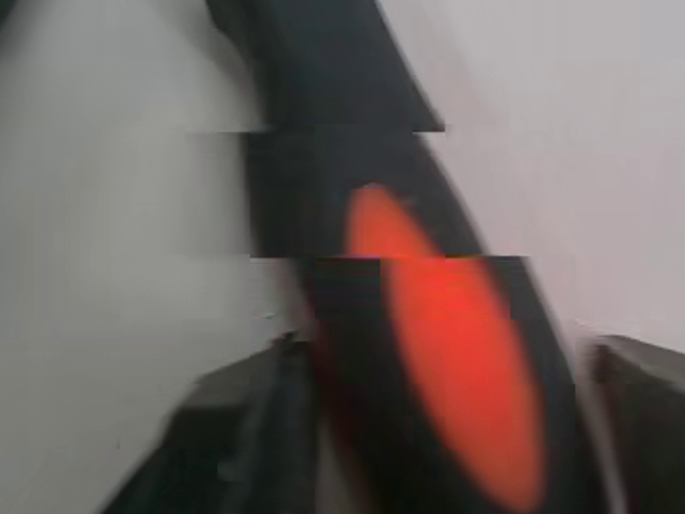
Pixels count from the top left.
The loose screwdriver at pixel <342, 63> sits ninety-nine millimetres from the camera.
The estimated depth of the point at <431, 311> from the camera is eighty-five millimetres.
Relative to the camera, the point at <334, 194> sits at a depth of ninety millimetres.
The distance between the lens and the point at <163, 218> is one hundred eight millimetres.
